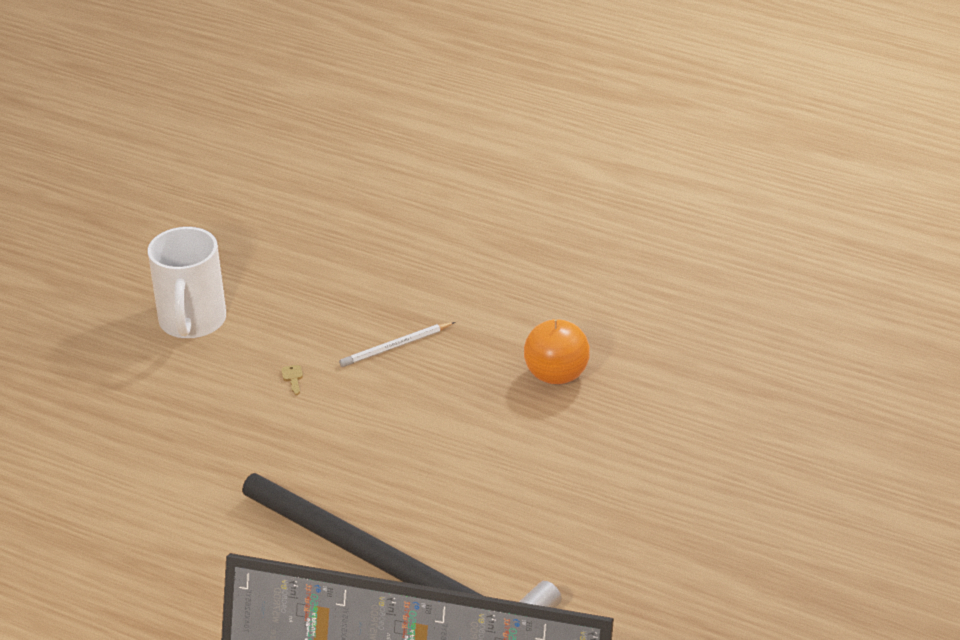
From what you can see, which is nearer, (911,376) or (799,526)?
(799,526)

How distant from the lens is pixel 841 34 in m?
3.209

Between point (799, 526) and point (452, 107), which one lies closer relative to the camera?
point (799, 526)

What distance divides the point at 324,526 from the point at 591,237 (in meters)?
0.542

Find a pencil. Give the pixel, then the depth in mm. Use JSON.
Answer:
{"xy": [393, 344], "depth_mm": 2776}

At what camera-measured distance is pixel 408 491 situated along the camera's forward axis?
102.69 inches

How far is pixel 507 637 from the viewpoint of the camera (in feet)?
7.248

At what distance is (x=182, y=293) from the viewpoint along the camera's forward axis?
9.009ft

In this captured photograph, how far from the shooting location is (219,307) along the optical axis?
110.67 inches

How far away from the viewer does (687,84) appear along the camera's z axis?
3.140 m

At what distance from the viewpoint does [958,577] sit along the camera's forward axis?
248.2 cm

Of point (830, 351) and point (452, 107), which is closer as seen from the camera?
point (830, 351)

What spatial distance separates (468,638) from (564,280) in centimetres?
71.6

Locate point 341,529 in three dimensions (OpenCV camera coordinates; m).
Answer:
(-0.131, 0.199, 2.534)

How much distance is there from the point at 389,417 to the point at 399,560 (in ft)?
0.774

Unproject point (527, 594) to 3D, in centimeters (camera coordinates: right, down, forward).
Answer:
(4.4, 25.2, 245.7)

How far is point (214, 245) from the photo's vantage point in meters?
2.781

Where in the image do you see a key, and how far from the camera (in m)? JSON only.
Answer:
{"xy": [293, 376], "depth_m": 2.748}

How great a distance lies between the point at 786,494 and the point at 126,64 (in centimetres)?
108.1
